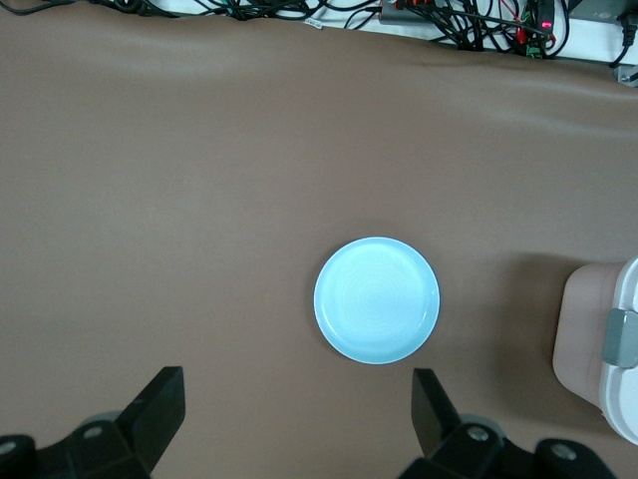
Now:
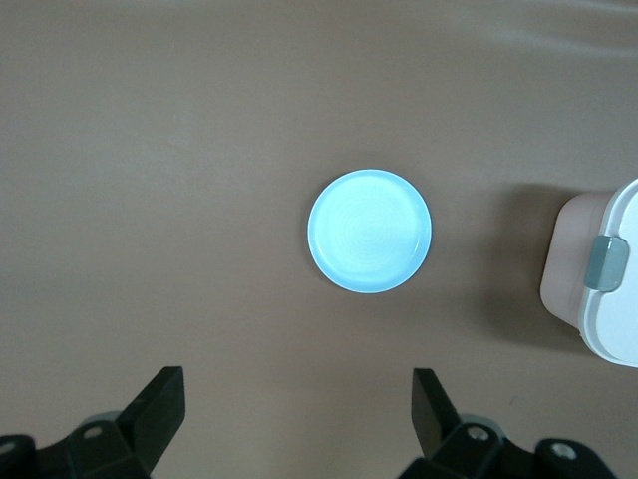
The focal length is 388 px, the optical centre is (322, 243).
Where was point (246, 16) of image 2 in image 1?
[260, 92]
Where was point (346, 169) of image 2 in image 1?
[353, 236]
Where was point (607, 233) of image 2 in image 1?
[621, 306]
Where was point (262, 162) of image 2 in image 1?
[270, 227]
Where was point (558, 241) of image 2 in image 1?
[569, 313]
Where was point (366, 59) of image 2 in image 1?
[373, 133]
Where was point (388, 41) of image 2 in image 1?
[394, 117]
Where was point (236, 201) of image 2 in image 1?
[242, 265]
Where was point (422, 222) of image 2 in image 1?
[429, 290]
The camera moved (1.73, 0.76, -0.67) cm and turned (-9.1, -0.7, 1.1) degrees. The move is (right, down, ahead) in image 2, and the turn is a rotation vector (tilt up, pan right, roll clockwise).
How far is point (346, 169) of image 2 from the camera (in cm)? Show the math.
Same point in image 1: (353, 236)
Lens distortion: small
Without the rotation = (353, 236) rotated by (9.1, 0.7, -1.1) degrees = (358, 173)
Parallax in x = 358 - 346 = 12 px
Pixels from centre = 358 - 322 = 36 px
Depth = (focal length * move right - pixels from centre * move ahead) / parallax = (388 * 1.73 - 36 * (-0.67)) / 12 = (671.24 - (-24.12)) / 12 = 695.36 / 12 = 57.9 cm
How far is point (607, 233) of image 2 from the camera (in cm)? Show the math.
Same point in image 1: (621, 306)
Lens distortion: small
Without the rotation = (621, 306) rotated by (9.1, 0.7, -1.1) degrees = (626, 238)
Parallax in x = 626 - 607 = 19 px
Pixels from centre = 626 - 322 = 304 px
Depth = (focal length * move right - pixels from centre * move ahead) / parallax = (388 * 1.73 - 304 * (-0.67)) / 19 = (671.24 - (-203.68)) / 19 = 874.92 / 19 = 46.0 cm
